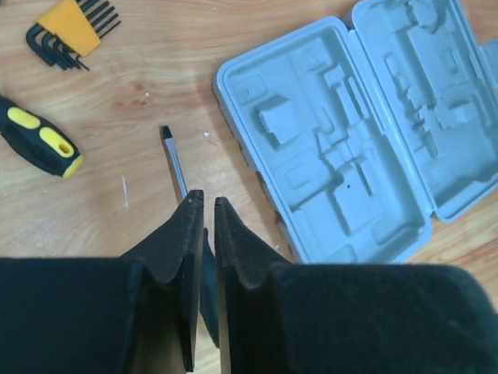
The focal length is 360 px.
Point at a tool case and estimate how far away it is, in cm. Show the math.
Position in the image: (362, 116)
Edge pixels: (332, 16), (431, 233)
Span in pixels = sqrt((431 - 332)^2 + (233 - 16)^2) = 239 px
Real span ≈ 19.5 cm
Depth = focal length * real span / span in pixels = 360 * 19.5 / 239 = 29.4 cm
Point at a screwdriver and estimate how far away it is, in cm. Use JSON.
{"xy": [36, 139], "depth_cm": 20.6}
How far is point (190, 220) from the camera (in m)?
0.11
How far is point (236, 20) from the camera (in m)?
0.28
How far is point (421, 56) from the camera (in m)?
0.31
